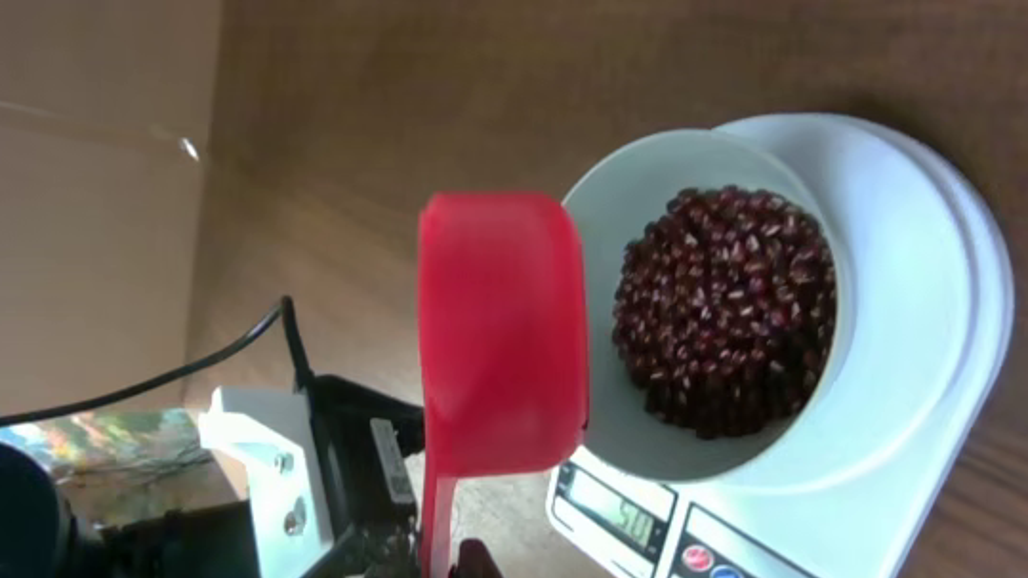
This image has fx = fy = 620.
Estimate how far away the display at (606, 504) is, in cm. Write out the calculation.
Real span ≈ 4.6 cm
Endpoints: (573, 482), (649, 533)
Apparent span = sqrt((649 - 573)^2 + (533 - 482)^2) = 92 px
Distance = focal length * real span / apparent span = 620 * 4.6 / 92 = 31.0 cm
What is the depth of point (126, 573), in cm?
21.6
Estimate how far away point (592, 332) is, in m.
0.273
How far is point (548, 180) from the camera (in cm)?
36.8
